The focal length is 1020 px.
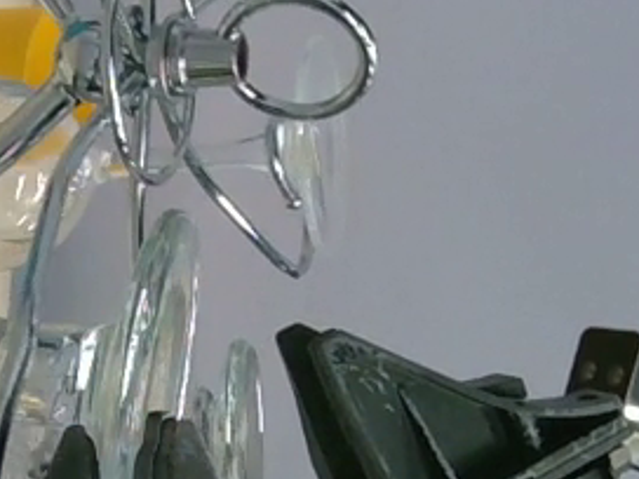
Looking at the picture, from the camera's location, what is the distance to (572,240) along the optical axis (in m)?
0.787

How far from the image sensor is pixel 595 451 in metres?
0.424

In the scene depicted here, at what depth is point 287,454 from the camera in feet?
2.701

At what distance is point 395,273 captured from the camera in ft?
2.676

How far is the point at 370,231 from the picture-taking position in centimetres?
82.2

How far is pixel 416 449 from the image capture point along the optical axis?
1.320ft
